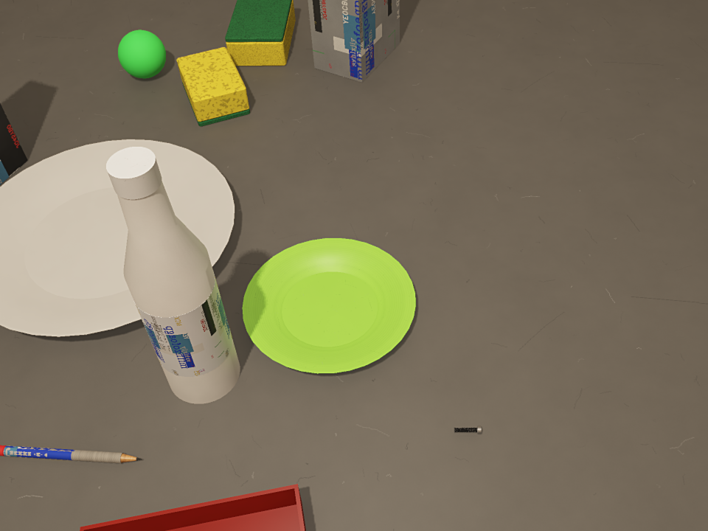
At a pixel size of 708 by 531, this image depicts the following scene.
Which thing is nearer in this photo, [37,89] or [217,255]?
[217,255]

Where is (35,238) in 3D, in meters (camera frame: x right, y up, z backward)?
(-0.316, 0.027, -0.739)

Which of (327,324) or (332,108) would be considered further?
(332,108)

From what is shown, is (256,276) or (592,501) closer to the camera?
(592,501)

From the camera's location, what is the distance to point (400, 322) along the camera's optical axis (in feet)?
2.093

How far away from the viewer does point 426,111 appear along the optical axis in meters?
0.854

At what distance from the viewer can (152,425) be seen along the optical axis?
597 mm

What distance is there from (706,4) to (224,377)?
810 millimetres

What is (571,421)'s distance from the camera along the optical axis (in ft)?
1.910

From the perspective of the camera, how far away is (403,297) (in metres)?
0.657

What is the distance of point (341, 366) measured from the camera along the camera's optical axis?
24.03 inches

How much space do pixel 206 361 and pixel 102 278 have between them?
189 mm

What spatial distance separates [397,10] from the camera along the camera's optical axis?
0.910m

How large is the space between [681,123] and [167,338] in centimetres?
60.5

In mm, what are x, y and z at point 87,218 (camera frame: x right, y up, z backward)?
(-270, 47, -755)

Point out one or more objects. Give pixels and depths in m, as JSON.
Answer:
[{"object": "sponge", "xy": [213, 86], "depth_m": 0.843}, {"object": "pen", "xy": [66, 454], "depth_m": 0.575}]

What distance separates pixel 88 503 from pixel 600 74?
71.7 centimetres

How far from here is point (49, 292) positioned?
69.1cm
